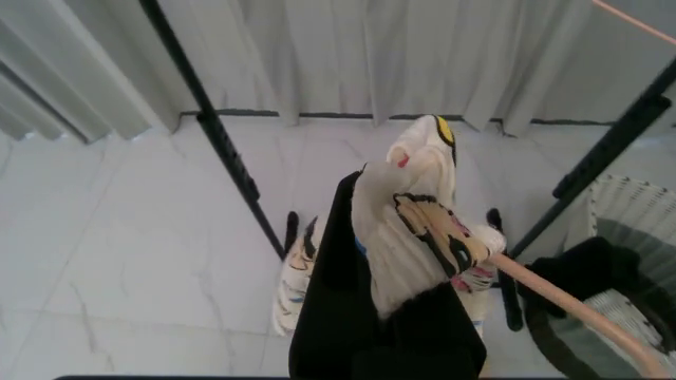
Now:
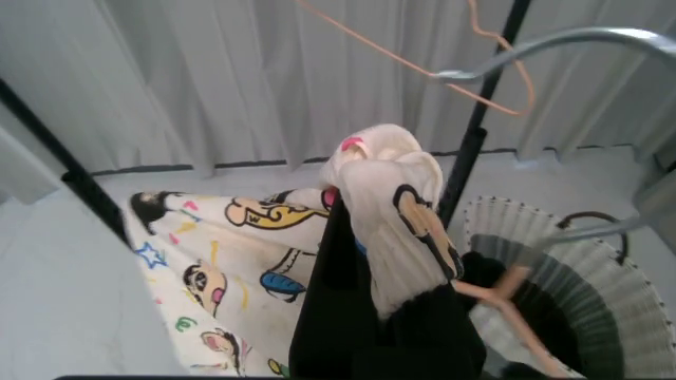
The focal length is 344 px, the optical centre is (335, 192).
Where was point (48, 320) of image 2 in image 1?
[148, 246]
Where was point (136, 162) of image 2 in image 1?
[223, 104]
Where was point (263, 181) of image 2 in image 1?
[346, 134]
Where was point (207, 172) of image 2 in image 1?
[291, 120]
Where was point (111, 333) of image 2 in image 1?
[202, 265]
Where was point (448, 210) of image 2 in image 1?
[578, 187]
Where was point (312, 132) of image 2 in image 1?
[403, 87]
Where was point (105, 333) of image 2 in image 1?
[197, 264]
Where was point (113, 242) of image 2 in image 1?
[202, 181]
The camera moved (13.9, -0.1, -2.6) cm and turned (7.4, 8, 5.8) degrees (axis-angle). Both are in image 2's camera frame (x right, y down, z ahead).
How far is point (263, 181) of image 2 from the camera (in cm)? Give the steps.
In image 1: (346, 134)
Lens distortion: small
With the camera's turn undone = (346, 134) rotated by (-7.4, -8, -5.8) degrees = (294, 180)
Disparity in x = 294 - 263 = 31 px
Pixels from centre = 294 - 335 = -41 px
Depth = (focal length * move right - pixels from centre * move ahead) / disparity = (344 * 13.9 - (-41) * (-2.6)) / 31 = (4781.6 - 106.6) / 31 = 4675 / 31 = 150.8 cm
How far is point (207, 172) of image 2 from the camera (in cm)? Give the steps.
In image 1: (291, 120)
Lens distortion: small
With the camera's turn undone = (291, 120) rotated by (-7.4, -8, -5.8) degrees = (237, 171)
Disparity in x = 237 - 207 = 30 px
Pixels from centre = 237 - 335 = -98 px
Depth = (focal length * move right - pixels from centre * move ahead) / disparity = (344 * 13.9 - (-98) * (-2.6)) / 30 = (4781.6 - 254.8) / 30 = 4526.8 / 30 = 150.9 cm
